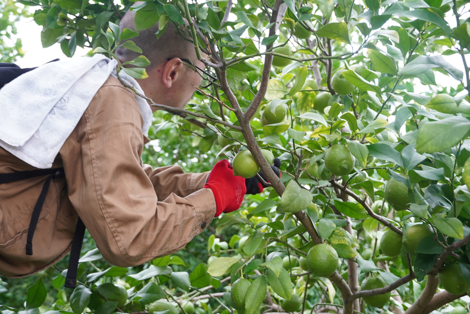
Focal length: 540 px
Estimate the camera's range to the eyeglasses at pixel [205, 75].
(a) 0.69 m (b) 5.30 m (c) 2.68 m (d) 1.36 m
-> (d)
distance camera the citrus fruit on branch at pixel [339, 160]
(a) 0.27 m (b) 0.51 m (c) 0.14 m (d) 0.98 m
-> (d)
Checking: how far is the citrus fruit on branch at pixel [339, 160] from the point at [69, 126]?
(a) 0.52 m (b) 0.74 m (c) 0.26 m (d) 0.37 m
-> (a)
